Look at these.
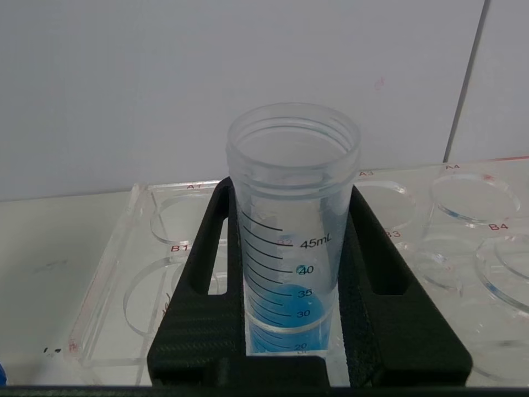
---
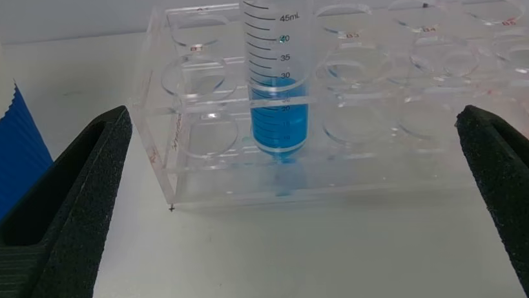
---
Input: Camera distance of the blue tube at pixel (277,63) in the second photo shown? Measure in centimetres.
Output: 16.9
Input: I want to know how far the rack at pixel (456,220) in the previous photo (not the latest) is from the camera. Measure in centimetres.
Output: 25.6
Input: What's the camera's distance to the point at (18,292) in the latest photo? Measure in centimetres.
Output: 6.5
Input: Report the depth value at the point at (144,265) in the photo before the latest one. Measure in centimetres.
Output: 25.0
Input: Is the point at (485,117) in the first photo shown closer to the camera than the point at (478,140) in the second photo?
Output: no
